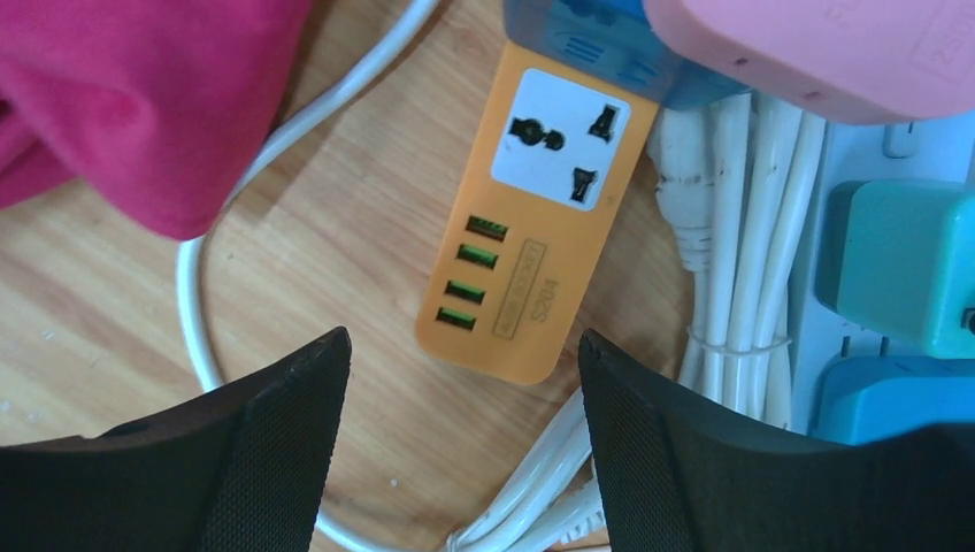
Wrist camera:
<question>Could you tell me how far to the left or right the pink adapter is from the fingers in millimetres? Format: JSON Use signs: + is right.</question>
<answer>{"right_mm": 60}</answer>
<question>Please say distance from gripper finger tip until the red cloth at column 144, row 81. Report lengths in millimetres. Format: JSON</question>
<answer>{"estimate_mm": 105}</answer>
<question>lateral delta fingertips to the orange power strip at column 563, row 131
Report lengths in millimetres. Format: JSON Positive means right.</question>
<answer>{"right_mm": 30}</answer>
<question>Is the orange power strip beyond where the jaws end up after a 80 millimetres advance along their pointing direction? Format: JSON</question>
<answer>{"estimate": false}</answer>
